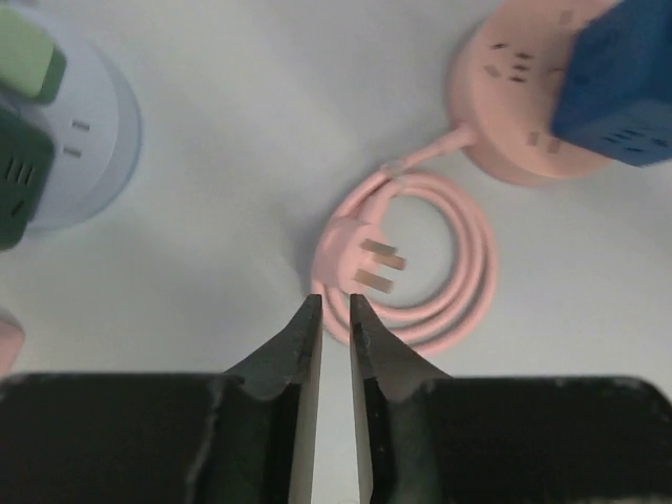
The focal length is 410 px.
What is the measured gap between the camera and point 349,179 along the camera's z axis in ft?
0.757

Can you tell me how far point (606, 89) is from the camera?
17.7 centimetres

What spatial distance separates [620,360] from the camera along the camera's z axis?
0.253 m

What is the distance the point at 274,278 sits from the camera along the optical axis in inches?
8.93

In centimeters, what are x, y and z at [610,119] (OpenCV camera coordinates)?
(11.9, -6.0, 17.9)

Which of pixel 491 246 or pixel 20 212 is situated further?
pixel 491 246

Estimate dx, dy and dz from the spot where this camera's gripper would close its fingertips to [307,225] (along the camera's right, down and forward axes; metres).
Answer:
(-0.016, -0.034, 0.079)

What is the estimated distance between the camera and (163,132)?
219mm

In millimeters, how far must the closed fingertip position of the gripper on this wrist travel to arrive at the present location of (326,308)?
76

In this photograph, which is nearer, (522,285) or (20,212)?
(20,212)

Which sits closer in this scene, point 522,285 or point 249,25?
point 249,25

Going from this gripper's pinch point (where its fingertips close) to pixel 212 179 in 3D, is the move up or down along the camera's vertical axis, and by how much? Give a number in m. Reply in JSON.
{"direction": "up", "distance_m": 0.059}

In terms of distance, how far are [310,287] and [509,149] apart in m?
0.130

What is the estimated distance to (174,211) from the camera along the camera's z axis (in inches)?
8.66

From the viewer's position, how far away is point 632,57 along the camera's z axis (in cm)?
16.5

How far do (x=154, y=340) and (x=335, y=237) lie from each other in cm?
11.2

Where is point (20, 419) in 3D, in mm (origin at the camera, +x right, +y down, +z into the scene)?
(-25, 13, 32)

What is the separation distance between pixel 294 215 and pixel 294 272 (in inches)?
1.24

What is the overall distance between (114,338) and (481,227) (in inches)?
8.34

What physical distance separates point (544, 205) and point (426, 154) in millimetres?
80

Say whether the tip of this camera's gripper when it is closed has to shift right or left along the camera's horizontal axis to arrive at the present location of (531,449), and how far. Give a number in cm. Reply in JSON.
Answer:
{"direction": "right", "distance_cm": 1.6}

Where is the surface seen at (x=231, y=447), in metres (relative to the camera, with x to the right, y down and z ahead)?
(-0.011, 0.020, 0.042)

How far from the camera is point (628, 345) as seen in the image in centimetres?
25.4

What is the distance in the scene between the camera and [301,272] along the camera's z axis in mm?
228

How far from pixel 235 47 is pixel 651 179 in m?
0.262
